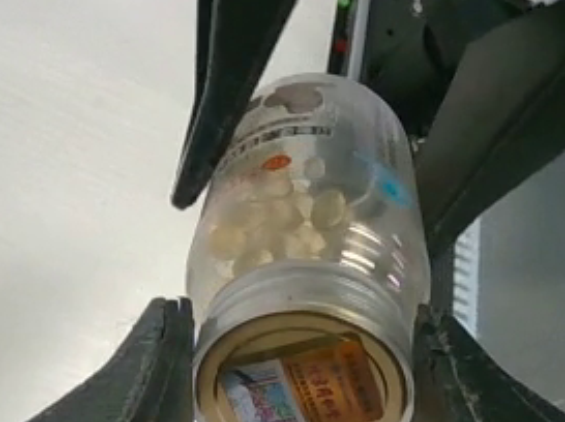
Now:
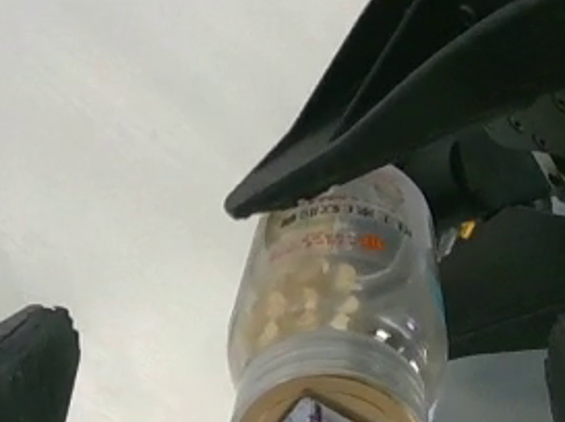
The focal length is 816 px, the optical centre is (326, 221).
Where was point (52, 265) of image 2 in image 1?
[23, 264]
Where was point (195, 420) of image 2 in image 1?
hidden
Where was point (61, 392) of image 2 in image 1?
on the gripper
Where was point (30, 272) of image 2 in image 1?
out of view
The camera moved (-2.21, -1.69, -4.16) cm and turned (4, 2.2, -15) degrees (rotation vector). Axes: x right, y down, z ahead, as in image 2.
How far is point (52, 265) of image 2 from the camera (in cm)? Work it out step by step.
Match in image 1: (23, 264)
Lens distortion: small
With the camera's turn undone = (23, 264) rotated by (-4, -2.2, 15) degrees = (-22, 236)
Shift in x = -22 - 52 = -74 px
Pixels from centre = -22 - 326 = -348 px
Depth = (focal length * move right - pixels from centre * move ahead) / shift = (816 * (-2.21) - (-348) * (-4.16)) / (-74) = (-1803.36 - 1447.68) / (-74) = -3251.04 / (-74) = 43.9 cm
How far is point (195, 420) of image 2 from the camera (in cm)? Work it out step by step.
Match in image 1: hidden, so can't triangulate
Depth by eye: about 47.2 cm
